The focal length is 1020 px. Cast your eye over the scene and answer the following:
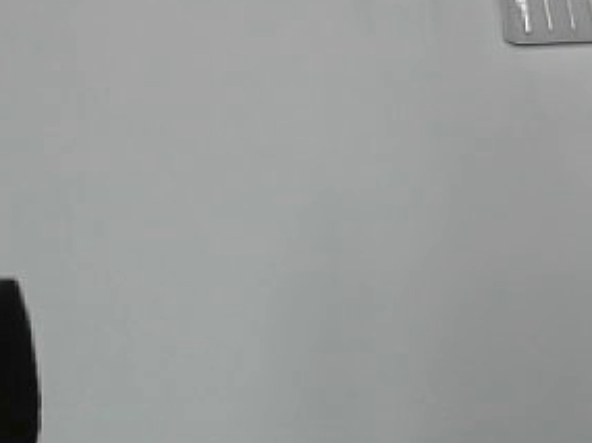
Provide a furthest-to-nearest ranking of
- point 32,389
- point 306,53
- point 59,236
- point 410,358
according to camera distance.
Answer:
point 306,53 → point 59,236 → point 410,358 → point 32,389

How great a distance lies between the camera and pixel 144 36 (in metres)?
0.491

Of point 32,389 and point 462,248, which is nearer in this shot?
point 32,389

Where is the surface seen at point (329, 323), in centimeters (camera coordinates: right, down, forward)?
(1.3, 3.8, 39.9)

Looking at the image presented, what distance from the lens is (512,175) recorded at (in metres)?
0.427

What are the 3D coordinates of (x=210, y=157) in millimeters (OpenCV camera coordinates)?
(-36, -28, 449)

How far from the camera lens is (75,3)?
1.666 feet

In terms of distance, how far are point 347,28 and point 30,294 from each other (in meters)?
0.181

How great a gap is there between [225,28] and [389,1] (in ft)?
0.262

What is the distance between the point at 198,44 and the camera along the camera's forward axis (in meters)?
0.485

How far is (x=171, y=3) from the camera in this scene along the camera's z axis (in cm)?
50.2

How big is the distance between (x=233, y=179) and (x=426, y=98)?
9.2cm

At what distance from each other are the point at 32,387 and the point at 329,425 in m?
0.258

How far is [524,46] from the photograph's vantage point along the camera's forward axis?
1.524ft

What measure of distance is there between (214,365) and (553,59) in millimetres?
203

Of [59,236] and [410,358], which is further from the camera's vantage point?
[59,236]

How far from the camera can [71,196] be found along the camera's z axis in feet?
1.460

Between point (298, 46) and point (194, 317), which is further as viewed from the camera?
point (298, 46)

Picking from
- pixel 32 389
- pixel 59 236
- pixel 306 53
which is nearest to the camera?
pixel 32 389

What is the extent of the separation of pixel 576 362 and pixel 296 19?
0.211 m

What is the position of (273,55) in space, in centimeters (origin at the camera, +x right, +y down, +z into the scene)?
(-1.1, -7.7, 47.7)

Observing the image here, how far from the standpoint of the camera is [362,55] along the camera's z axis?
0.472m

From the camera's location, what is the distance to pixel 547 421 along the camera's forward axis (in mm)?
368
